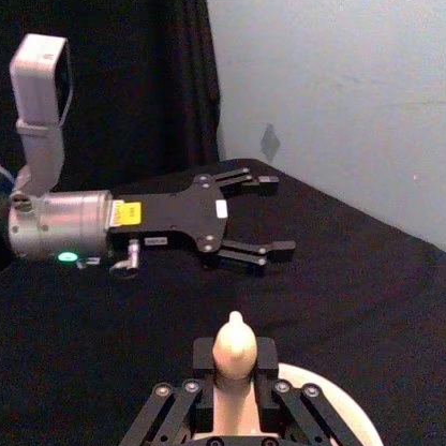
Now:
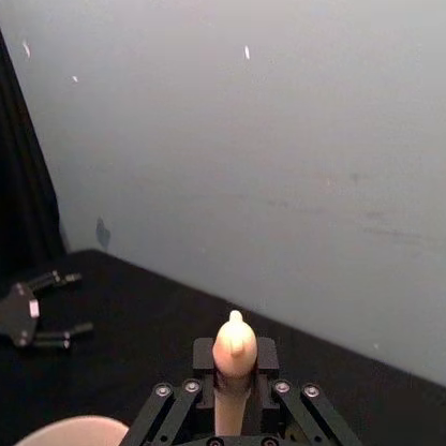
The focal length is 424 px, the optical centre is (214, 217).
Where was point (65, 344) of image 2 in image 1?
[260, 261]
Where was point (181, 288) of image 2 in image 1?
[368, 221]
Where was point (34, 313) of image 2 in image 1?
[222, 215]
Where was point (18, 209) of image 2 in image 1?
[180, 104]
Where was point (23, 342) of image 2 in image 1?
[208, 248]
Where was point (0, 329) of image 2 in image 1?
[181, 227]
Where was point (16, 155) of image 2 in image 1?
[186, 43]
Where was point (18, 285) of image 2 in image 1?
[202, 177]
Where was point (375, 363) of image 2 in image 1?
out of view
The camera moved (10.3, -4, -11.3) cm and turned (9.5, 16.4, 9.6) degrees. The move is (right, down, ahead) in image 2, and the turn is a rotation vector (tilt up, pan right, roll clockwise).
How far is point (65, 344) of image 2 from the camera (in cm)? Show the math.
Same point in image 1: (260, 261)
Lens distortion: small
Corrected for the turn = (260, 261) rotated by (-9.5, -16.4, -9.6) degrees = (151, 336)
Parallax in x = 151 - 65 = 86 px
Pixels from centre = 151 - 214 = -63 px
Depth = (focal length × move right - pixels from centre × move ahead) / parallax = (424 × 10.3 - (-63) × (-11.3)) / 86 = (4367.2 - 711.9) / 86 = 3655.3 / 86 = 42.5 cm
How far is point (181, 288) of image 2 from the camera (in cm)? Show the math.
Same point in image 1: (368, 221)
Lens distortion: small
Corrected for the turn = (368, 221) rotated by (-9.5, -16.4, -9.6) degrees = (246, 275)
Parallax in x = 246 - 181 = 65 px
Pixels from centre = 246 - 214 = 32 px
Depth = (focal length × move right - pixels from centre × move ahead) / parallax = (424 × 10.3 - 32 × (-11.3)) / 65 = (4367.2 - (-361.6)) / 65 = 4728.8 / 65 = 72.8 cm
